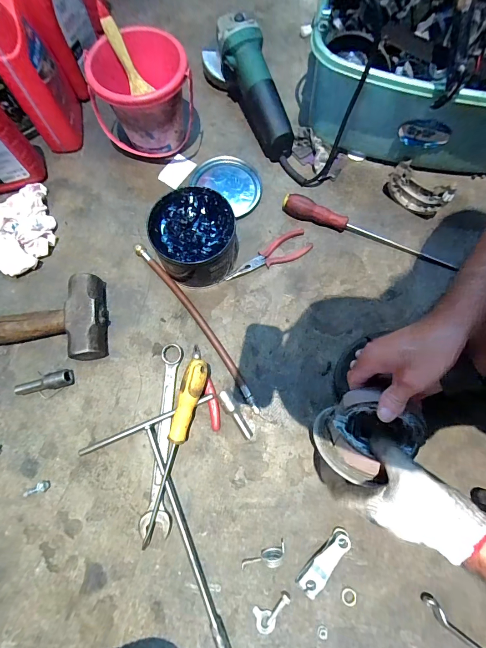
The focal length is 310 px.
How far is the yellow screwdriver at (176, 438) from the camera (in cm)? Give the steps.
Edges: (205, 361), (143, 549)
Real size parallel to the image plane ≈ 26.6 cm
Apparent size = √((205 − 143)² + (549 − 361)²) = 198 px
Distance from the camera = focal length × real size / apparent size = 310 × 26.6 / 198 = 41.6 cm
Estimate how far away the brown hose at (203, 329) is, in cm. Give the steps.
Edges: (137, 245), (259, 410)
Real size parallel to the image plane ≈ 32.1 cm
Apparent size = √((259 − 137)² + (410 − 245)²) = 205 px
Distance from the camera = focal length × real size / apparent size = 310 × 32.1 / 205 = 48.5 cm
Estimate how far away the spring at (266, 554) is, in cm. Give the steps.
Edges: (241, 568), (285, 545)
Real size parallel to the image plane ≈ 6.2 cm
Apparent size = √((285 − 241)² + (568 − 545)²) = 50 px
Distance from the camera = focal length × real size / apparent size = 310 × 6.2 / 50 = 38.4 cm
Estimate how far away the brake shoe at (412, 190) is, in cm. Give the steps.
Edges: (390, 173), (446, 205)
Real size parallel to the image plane ≈ 11.0 cm
Apparent size = √((446 − 390)² + (205 − 173)²) = 64 px
Distance from the camera = focal length × real size / apparent size = 310 × 11.0 / 64 = 53.3 cm
